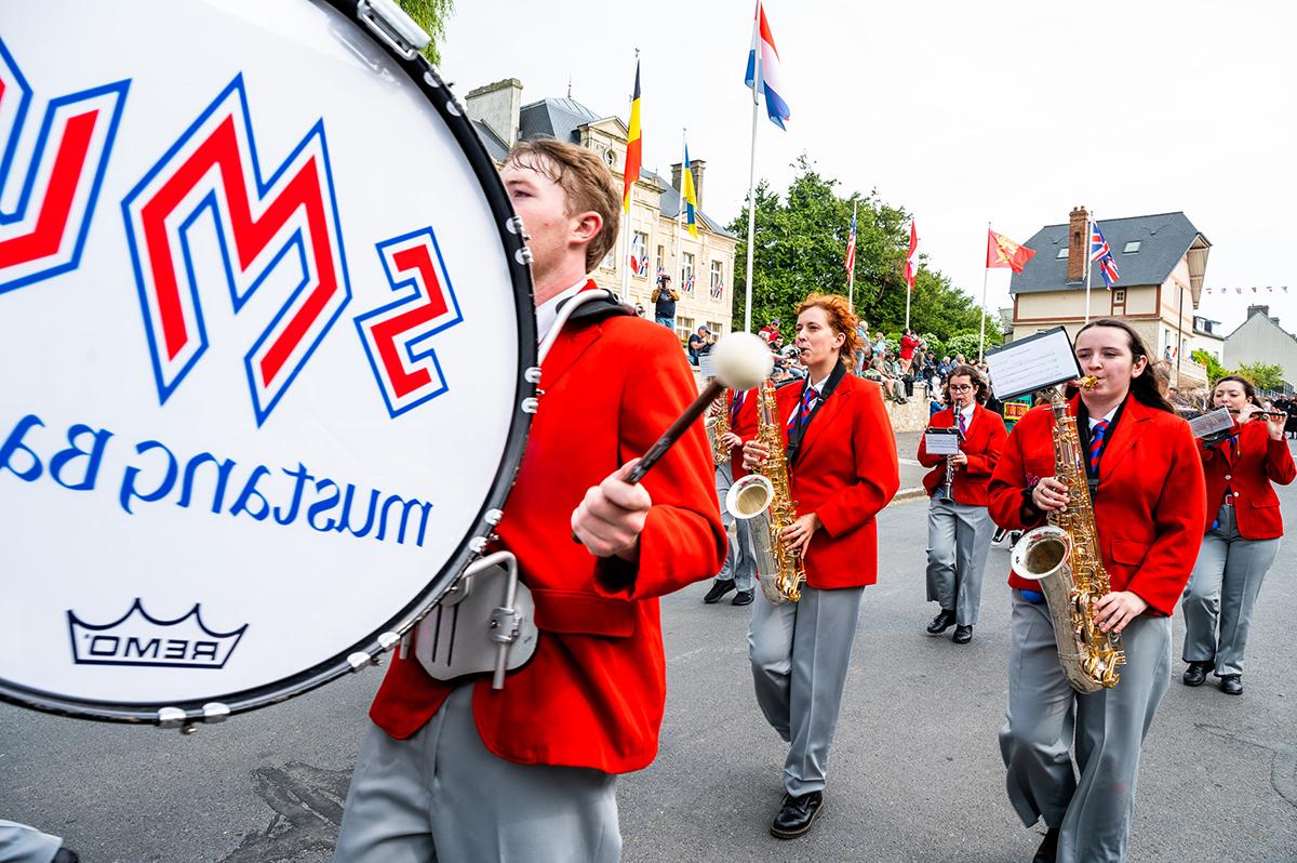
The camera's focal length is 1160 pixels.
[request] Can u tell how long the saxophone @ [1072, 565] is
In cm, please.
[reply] 81 cm.
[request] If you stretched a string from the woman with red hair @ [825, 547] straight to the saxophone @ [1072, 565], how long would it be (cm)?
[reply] 78 cm.
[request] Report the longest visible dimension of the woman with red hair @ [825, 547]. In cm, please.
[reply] 169 cm.
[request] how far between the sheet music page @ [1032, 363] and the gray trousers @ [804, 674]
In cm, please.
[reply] 118 cm.
